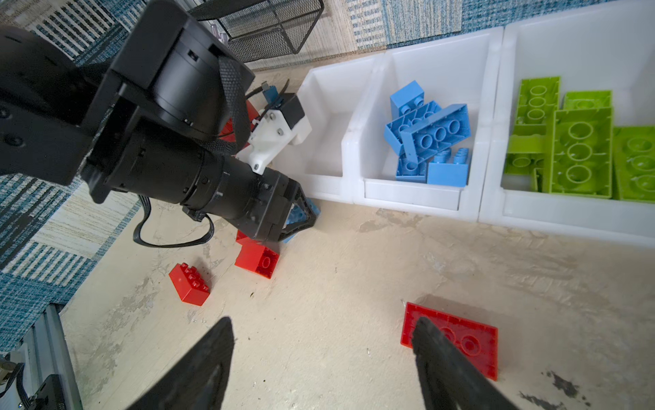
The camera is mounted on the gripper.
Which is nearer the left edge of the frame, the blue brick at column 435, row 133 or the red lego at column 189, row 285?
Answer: the red lego
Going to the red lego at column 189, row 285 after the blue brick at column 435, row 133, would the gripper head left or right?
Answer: left
